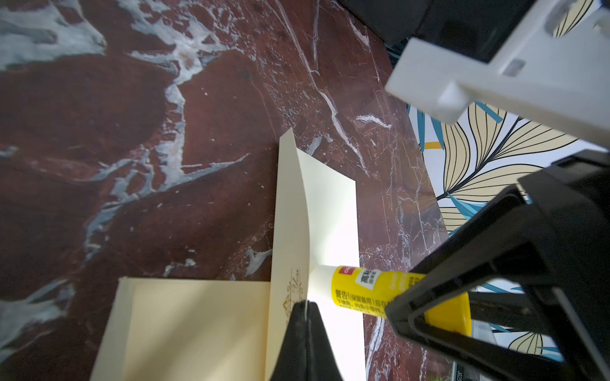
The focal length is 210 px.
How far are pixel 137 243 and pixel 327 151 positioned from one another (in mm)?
169

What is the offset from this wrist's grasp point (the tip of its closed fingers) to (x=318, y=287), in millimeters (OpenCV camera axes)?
(11, 18, 64)

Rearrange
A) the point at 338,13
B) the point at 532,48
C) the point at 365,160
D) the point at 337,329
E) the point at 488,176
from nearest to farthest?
the point at 532,48 → the point at 337,329 → the point at 365,160 → the point at 338,13 → the point at 488,176

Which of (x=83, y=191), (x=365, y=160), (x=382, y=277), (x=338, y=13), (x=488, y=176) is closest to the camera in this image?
(x=83, y=191)

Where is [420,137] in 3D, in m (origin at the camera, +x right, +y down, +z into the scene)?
(0.290, -0.121, 0.532)

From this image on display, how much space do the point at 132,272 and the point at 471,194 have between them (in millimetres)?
625

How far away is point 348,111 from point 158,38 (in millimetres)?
204

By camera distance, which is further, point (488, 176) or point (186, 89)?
point (488, 176)

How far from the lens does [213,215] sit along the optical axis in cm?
12.4

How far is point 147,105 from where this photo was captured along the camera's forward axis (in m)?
0.11

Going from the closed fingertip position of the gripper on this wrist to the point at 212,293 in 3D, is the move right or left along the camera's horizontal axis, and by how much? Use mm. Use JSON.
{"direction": "left", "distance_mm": 49}

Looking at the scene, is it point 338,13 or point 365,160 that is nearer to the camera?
point 365,160

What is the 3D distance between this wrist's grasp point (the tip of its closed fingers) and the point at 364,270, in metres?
0.06

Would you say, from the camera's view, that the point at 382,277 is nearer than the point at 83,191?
No

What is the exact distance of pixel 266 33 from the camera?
19.2cm

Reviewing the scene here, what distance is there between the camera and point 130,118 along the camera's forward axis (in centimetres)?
10.6

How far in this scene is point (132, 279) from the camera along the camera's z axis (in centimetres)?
9.3

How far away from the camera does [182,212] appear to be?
113 mm

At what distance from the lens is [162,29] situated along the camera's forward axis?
0.13 metres

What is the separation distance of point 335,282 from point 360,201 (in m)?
0.12

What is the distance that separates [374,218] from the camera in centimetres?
25.9

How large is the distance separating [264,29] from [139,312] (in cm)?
21.3

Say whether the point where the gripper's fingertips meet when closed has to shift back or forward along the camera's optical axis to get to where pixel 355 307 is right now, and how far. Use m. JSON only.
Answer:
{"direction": "forward", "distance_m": 0.037}

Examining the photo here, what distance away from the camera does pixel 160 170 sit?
0.11 m

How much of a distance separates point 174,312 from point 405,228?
30.6cm

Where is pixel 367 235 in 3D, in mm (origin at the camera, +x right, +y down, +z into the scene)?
(70, 48, 239)

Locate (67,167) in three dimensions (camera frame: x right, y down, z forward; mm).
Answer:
(-96, -9, 87)
